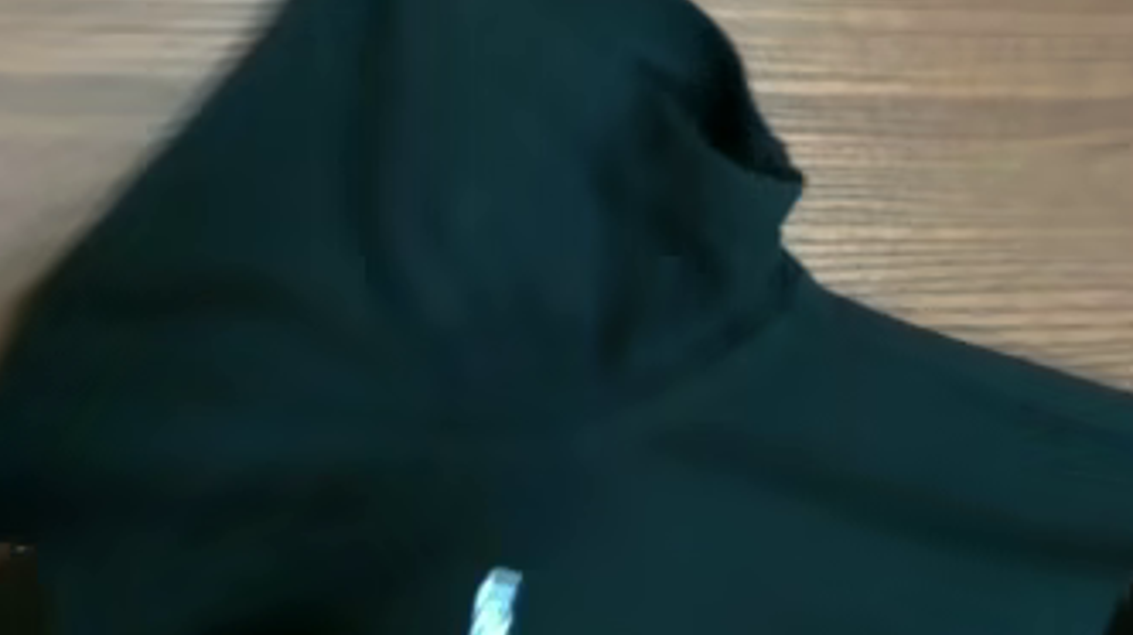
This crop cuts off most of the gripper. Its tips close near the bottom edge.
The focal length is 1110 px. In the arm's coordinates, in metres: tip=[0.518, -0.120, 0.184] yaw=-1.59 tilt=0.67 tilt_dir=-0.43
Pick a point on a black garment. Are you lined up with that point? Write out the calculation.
Black garment: pixel (435, 346)
Going straight down, the gripper lands at: (357, 462)
Error right in the image: about 0.016 m
Error up in the image: about 0.028 m
Image right, in the arm's axes = (cos(yaw), sin(yaw)) = (cos(-1.59), sin(-1.59)) = (-0.019, -1.000)
Image up, in the arm's axes = (-sin(yaw), cos(yaw)) = (1.000, -0.019)
Move = error right * image right + error up * image up = 0.016 * (-0.019, -1.000) + 0.028 * (1.000, -0.019) = (0.028, -0.017) m
Goal = tip + move = (0.518, -0.120) + (0.028, -0.017) = (0.546, -0.137) m
Length of the move = sqrt(0.028^2 + (-0.017)^2) = 0.033 m
Lined up (within 0.02 m)? 0.033 >= 0.02, so no
